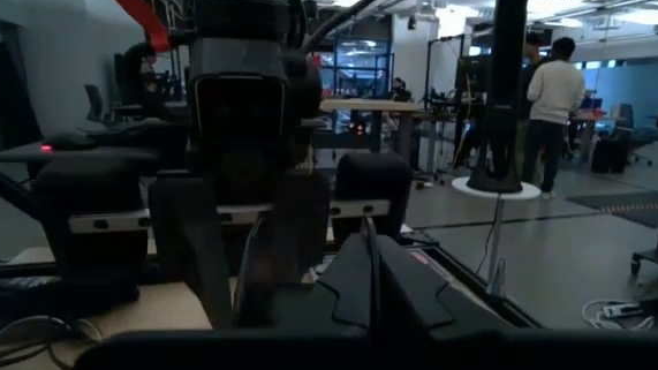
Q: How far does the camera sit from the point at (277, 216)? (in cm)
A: 18.3 centimetres.
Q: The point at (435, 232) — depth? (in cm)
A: 295.6 centimetres.
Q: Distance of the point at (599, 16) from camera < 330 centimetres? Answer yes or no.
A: No.
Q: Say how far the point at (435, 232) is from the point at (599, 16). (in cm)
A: 426.4 centimetres.
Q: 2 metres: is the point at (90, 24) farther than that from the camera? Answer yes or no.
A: Yes.
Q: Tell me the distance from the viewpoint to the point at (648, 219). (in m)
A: 3.268 metres.
